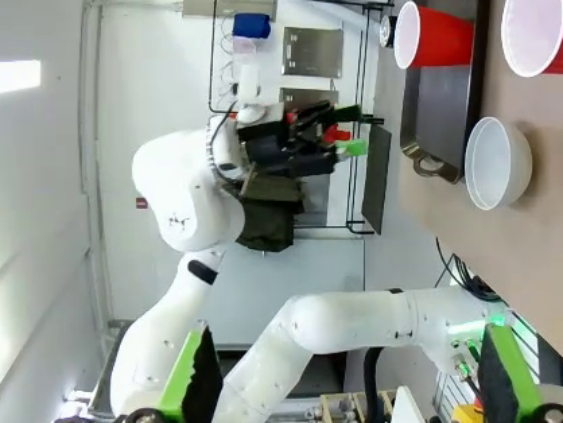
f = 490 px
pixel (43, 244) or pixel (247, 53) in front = Pixel (43, 244).
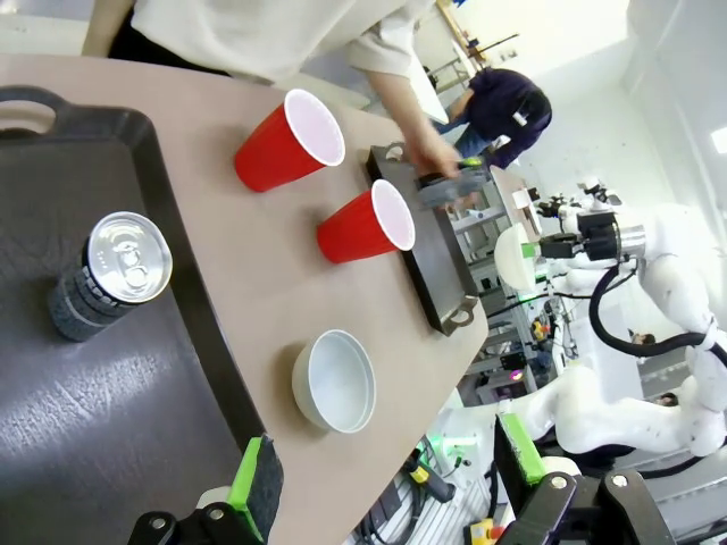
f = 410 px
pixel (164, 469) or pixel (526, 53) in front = Pixel (164, 469).
